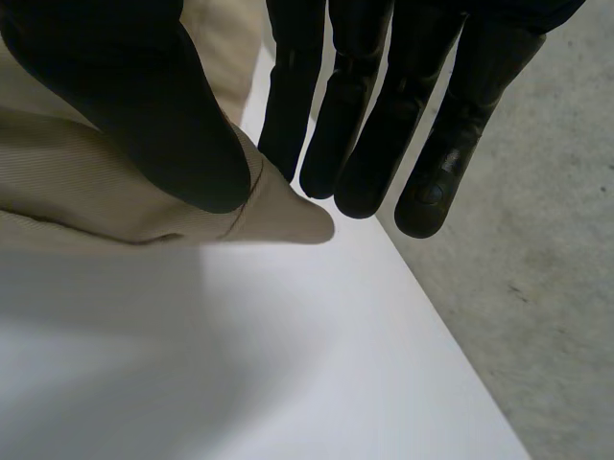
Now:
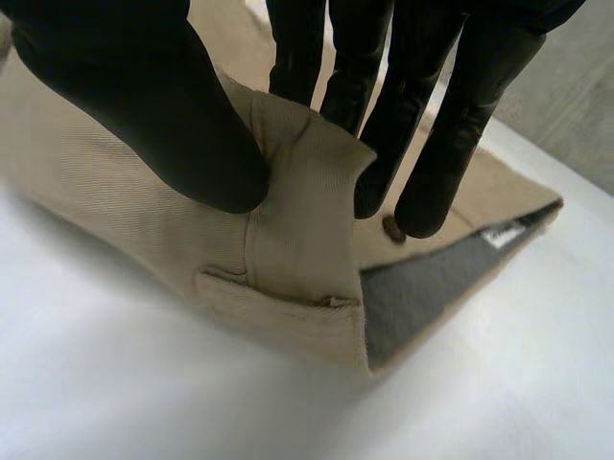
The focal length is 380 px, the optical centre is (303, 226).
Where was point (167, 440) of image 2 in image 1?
out of view
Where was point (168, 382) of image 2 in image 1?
out of view
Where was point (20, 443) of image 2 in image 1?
out of view
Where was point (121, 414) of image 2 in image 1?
out of view
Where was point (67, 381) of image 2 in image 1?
out of view
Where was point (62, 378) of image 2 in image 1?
out of view
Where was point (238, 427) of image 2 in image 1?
out of view
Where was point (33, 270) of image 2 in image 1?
out of view
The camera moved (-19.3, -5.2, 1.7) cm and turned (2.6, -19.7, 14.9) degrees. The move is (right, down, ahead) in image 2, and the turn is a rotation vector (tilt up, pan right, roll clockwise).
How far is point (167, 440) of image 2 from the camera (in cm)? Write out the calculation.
In image 1: out of view, so can't triangulate
Depth ≈ 12.4 cm
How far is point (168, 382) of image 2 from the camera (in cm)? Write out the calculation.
In image 1: out of view, so can't triangulate
Depth ≈ 13.8 cm
